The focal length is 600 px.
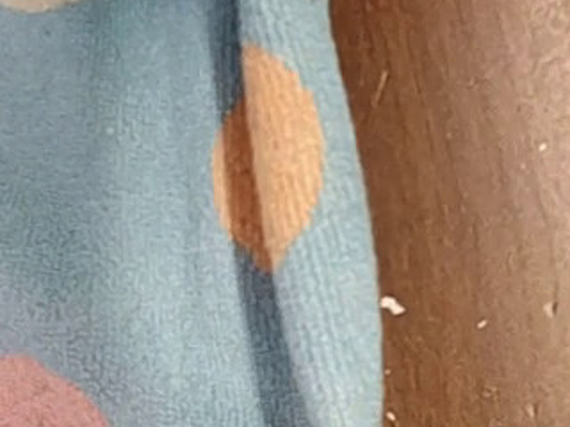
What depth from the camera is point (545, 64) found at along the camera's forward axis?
12.6 centimetres

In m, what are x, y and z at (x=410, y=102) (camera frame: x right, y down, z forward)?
(0.028, -0.025, 0.130)

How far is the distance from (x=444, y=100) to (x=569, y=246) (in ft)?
0.140

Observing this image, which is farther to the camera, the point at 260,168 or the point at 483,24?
the point at 483,24

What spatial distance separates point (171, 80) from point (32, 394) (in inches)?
2.96

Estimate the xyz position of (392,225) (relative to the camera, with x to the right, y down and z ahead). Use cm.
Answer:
(2.3, 0.3, 12.6)

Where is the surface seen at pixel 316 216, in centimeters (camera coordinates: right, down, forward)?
(0.5, 0.0, 9.1)

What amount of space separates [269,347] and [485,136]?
6.5 cm

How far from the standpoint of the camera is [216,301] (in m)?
0.117

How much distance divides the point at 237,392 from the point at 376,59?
0.257 feet

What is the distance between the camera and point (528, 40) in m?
0.127

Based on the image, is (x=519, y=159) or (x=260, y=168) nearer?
(x=260, y=168)

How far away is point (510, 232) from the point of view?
0.401ft

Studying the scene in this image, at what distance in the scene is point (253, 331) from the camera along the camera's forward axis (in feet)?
0.373

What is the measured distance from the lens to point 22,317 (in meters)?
0.124

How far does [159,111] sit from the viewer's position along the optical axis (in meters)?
0.124

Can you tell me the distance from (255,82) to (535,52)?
2.79 inches

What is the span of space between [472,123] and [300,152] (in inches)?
2.08

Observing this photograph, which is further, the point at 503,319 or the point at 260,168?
the point at 503,319

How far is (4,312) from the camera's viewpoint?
12.5 cm

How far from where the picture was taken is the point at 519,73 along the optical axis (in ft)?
0.415
